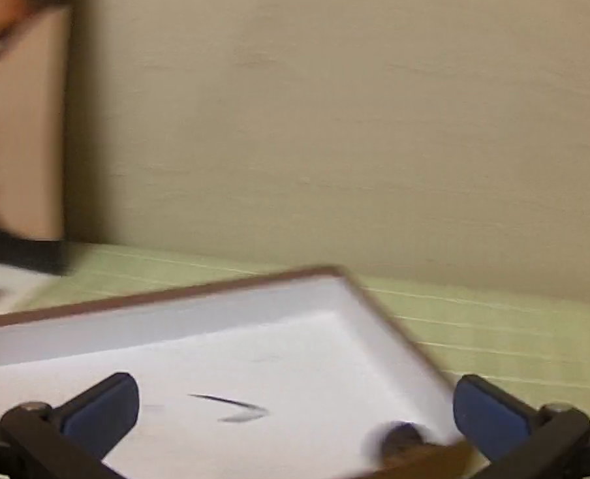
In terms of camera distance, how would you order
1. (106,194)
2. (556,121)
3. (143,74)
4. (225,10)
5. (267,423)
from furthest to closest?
(106,194) → (143,74) → (225,10) → (556,121) → (267,423)

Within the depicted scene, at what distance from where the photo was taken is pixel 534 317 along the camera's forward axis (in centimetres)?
40.3

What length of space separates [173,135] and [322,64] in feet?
0.587

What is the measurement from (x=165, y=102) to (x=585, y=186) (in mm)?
441

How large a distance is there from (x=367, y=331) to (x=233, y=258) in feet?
0.737

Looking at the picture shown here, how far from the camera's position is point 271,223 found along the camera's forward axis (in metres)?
0.515

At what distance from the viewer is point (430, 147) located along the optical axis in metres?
0.445

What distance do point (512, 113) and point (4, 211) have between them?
0.548m

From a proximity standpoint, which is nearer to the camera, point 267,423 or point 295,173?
point 267,423

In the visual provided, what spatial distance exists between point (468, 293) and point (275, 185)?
22.2cm

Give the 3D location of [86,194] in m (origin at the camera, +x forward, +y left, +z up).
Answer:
(0.562, 0.258, 0.058)

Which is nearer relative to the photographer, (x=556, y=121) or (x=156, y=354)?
(x=156, y=354)

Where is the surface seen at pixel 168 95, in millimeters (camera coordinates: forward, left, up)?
(492, 134, 154)

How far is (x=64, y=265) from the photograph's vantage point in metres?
0.483

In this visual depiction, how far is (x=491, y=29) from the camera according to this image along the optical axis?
38.8 cm

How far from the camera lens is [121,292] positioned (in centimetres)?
45.6

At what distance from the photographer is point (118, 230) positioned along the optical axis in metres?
0.569

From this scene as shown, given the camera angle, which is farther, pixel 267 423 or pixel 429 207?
pixel 429 207

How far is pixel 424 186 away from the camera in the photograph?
18.14 inches

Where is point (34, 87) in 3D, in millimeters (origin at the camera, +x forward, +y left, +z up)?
(449, 278, 165)

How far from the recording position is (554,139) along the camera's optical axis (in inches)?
16.04

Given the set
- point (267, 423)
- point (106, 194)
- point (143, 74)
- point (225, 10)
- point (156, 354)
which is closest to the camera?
point (267, 423)

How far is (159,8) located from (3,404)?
403 millimetres
